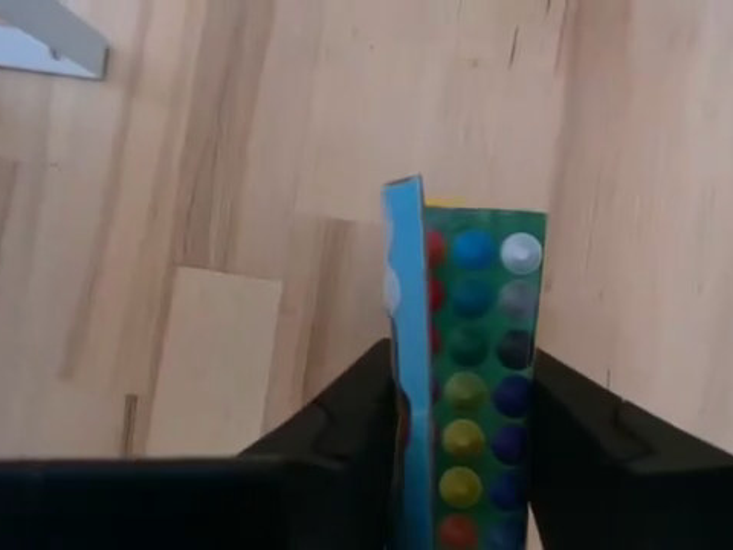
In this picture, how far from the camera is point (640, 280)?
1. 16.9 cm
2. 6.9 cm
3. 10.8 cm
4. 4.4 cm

1

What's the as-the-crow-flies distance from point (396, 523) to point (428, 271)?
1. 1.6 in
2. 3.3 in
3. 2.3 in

1

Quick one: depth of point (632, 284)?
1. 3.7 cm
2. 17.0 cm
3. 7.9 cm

2

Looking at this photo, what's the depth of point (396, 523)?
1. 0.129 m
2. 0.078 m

2

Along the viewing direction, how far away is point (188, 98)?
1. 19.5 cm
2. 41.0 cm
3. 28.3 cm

1

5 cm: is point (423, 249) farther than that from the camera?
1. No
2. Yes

2

